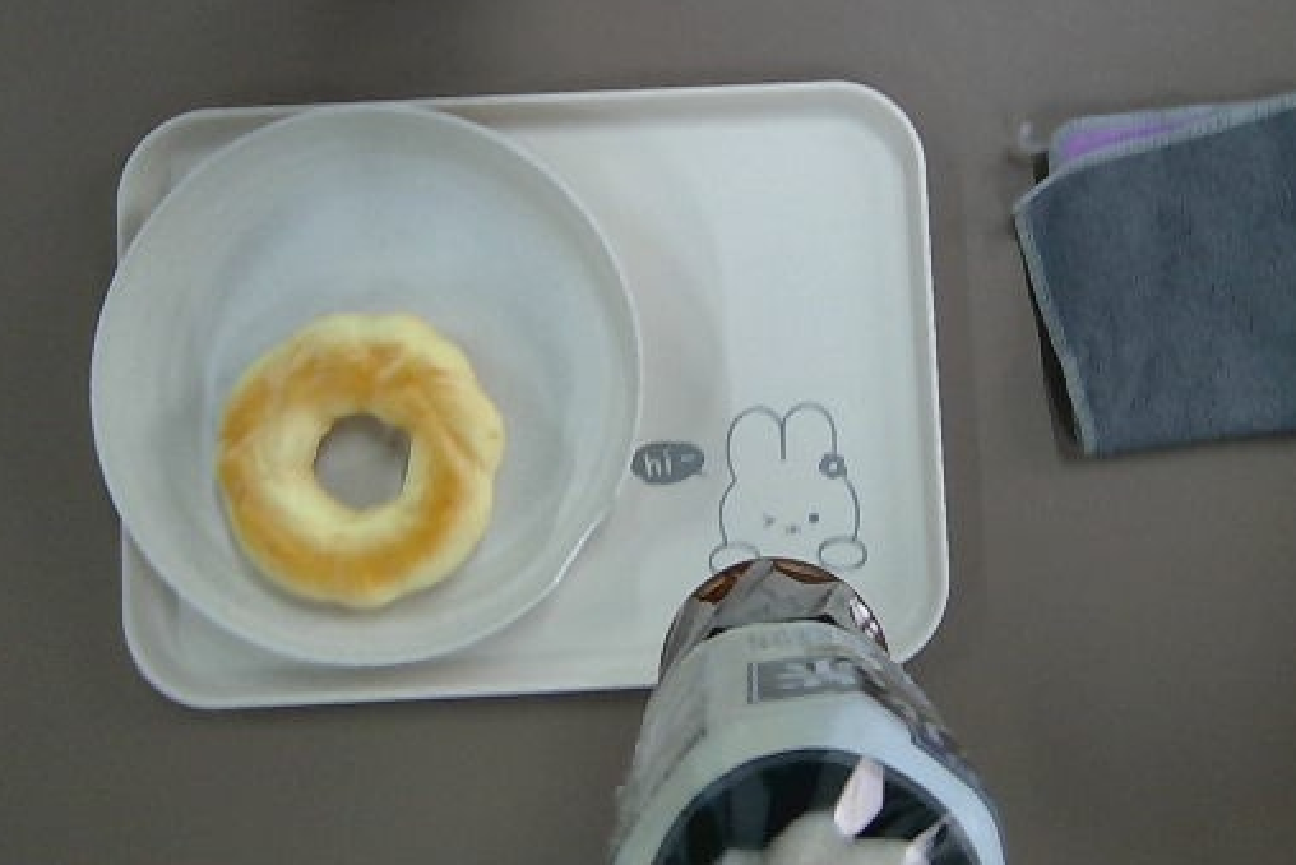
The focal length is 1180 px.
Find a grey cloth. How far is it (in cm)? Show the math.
Position in the image: (1195, 238)
Edge pixels: (1181, 109), (1223, 438)
Apparent span = √((1223 - 1181)² + (438 - 109)²) = 332 px
Real span ≈ 12.7 cm
Distance from the camera = focal length · real span / apparent span = 1180 · 12.7 / 332 = 45.1 cm
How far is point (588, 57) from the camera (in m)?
0.47
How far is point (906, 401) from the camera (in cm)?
45.6
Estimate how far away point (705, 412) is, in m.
0.46
